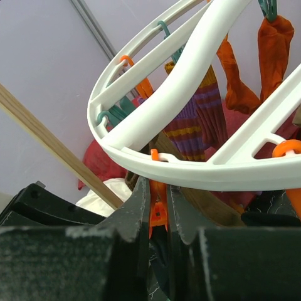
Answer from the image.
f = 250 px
distance from camera to the purple striped sock at pixel <201, 120>: 34.6 cm
more remote of the spot at <125, 57> and the spot at <161, 227>: The spot at <125, 57>
closest to lens, the spot at <254, 41> or the spot at <130, 219>: The spot at <130, 219>
